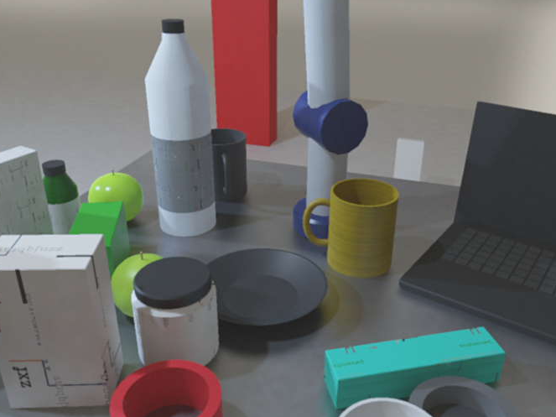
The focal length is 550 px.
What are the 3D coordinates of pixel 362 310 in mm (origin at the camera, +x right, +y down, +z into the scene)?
(106, 128, 687)

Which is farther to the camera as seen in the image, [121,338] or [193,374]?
[121,338]

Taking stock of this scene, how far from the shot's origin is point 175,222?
0.85 meters

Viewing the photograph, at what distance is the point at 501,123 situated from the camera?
0.79 m

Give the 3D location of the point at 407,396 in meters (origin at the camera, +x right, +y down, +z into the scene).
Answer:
(0.132, 0.191, 0.558)

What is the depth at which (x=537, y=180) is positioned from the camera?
78.4cm

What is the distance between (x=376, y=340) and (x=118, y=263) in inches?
13.25

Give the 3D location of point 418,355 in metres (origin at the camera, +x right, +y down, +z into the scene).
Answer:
(0.142, 0.149, 0.557)

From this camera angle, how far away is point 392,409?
0.45m

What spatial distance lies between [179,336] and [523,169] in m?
0.54

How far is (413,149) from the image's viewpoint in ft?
8.83

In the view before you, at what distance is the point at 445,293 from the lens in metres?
0.70

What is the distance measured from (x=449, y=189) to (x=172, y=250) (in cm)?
52.2

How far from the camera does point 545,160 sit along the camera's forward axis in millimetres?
771

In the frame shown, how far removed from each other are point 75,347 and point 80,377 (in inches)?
1.44

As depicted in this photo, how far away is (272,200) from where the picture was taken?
97.2 cm

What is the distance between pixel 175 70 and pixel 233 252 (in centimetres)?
26.0

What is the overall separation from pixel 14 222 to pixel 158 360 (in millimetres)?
282

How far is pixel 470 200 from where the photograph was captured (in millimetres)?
852
